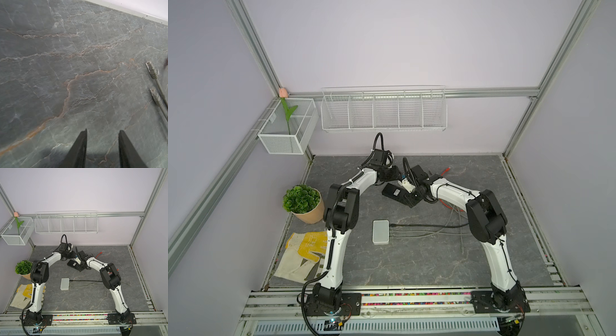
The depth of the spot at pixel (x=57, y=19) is 15 cm.
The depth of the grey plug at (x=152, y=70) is 19 cm.
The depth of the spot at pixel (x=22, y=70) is 13 cm.
